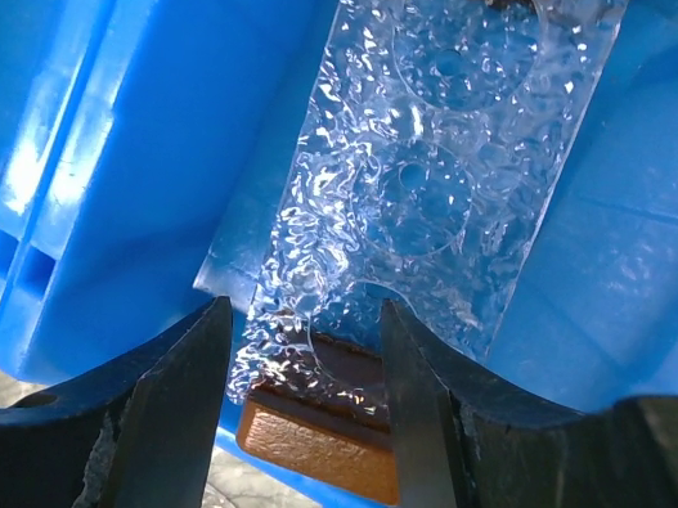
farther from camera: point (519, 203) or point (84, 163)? That would be point (519, 203).
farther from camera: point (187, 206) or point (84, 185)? That would be point (187, 206).
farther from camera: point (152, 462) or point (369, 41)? That would be point (369, 41).
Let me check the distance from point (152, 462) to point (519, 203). Roughly 117 mm in a straight line.
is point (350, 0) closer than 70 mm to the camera no
